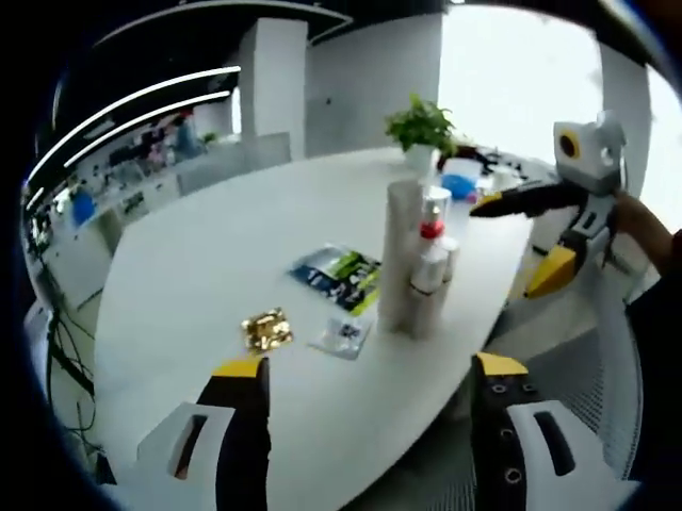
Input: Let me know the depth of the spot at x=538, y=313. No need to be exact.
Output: Its depth is about 24cm.
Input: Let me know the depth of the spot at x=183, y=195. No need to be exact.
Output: Its depth is about 86cm.
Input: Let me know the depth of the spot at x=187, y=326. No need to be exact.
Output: Its depth is about 26cm.
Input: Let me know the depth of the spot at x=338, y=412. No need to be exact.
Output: Its depth is about 19cm.
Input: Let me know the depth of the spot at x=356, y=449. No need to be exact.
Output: Its depth is about 16cm.
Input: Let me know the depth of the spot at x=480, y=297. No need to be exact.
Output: Its depth is about 33cm.
